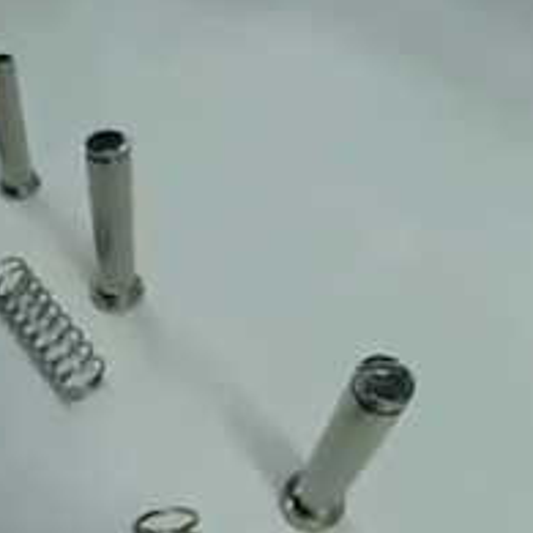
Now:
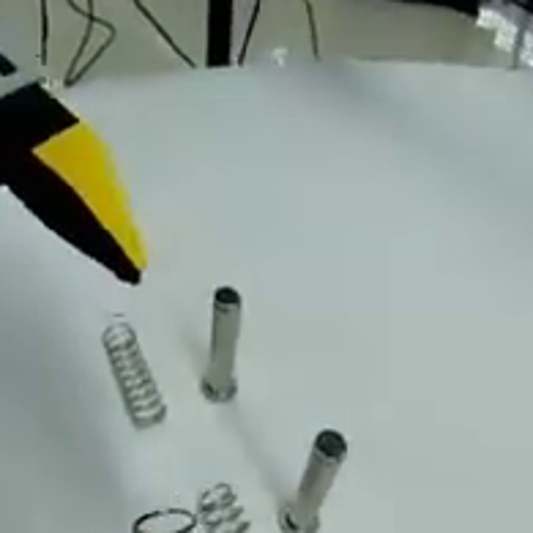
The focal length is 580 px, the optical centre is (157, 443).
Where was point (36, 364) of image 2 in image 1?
out of view
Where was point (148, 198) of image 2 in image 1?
out of view
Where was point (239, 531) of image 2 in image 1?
[43, 316]
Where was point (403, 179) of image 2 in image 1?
[232, 13]
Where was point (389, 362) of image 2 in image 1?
[219, 143]
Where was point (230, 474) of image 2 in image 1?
[33, 264]
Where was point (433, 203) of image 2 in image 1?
[266, 27]
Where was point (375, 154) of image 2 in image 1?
out of view
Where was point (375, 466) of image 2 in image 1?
[210, 232]
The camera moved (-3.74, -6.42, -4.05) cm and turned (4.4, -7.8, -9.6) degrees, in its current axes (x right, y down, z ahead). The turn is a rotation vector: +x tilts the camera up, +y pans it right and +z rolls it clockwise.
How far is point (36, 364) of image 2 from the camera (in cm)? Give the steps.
In image 1: out of view, so can't triangulate
Estimated depth ≈ 27.6 cm
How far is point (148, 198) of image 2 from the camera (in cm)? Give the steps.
In image 1: out of view, so can't triangulate
Estimated depth ≈ 35.2 cm
